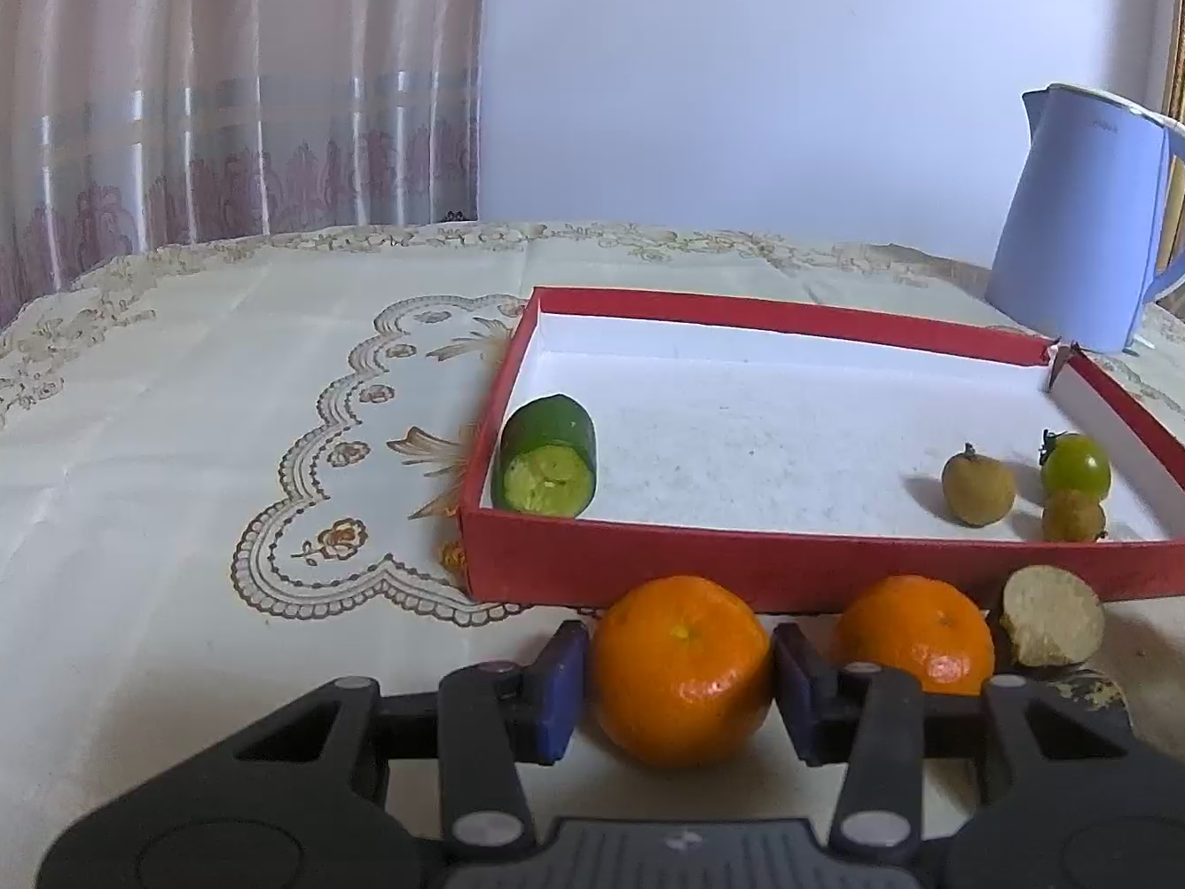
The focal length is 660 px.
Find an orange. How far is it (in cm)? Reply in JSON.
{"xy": [679, 647], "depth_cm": 13.5}
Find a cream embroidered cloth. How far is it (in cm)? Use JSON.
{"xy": [231, 435], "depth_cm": 24.1}
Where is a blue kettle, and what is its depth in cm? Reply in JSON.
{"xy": [1073, 266], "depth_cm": 48.1}
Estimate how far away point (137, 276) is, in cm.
41.3
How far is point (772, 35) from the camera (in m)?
0.946
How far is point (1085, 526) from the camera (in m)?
0.224
